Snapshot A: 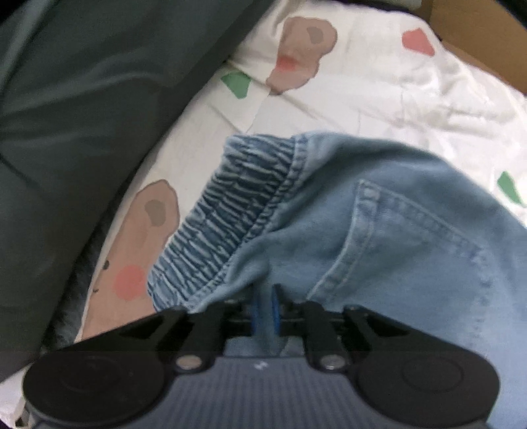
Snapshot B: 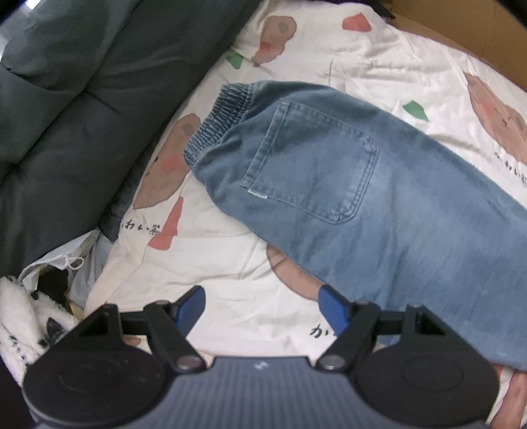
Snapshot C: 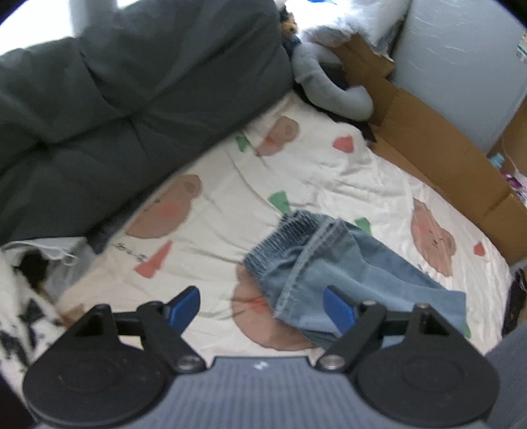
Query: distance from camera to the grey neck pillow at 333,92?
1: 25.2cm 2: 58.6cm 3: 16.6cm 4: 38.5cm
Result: 2
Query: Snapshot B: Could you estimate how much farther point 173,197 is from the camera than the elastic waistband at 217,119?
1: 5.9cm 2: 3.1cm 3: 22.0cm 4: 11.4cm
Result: 1
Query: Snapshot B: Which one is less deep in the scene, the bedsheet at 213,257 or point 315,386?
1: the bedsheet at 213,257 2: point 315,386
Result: 2
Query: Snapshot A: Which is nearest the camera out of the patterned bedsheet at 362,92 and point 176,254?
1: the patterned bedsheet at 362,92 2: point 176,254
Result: 2
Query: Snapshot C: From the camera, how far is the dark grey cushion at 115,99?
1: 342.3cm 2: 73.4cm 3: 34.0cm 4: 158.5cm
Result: 3
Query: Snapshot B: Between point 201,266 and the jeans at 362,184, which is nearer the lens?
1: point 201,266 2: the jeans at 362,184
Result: 2
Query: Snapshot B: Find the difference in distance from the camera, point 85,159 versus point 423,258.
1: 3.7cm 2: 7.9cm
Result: 2
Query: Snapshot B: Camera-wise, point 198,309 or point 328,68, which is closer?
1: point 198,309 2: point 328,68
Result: 1
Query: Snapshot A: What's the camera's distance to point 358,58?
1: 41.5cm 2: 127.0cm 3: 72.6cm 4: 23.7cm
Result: 4
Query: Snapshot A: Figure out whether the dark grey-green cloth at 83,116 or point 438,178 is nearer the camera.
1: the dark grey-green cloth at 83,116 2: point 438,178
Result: 2
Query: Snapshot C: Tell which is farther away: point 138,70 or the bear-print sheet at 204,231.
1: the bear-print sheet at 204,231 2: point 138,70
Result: 1
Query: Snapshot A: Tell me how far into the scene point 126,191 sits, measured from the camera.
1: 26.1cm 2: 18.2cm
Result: 1
